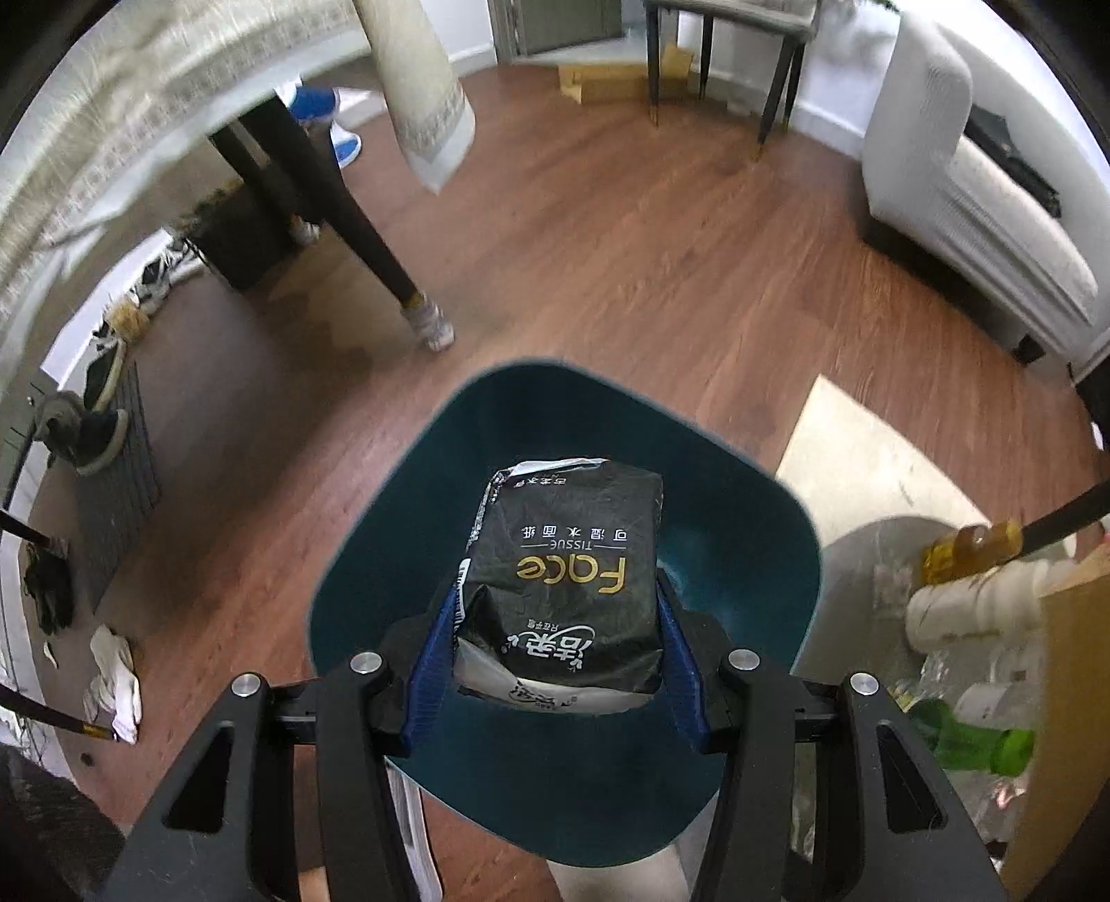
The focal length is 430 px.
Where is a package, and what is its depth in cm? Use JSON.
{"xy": [556, 624], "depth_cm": 10.1}
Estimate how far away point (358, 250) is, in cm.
41.2
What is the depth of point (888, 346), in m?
0.558
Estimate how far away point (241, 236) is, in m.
0.622
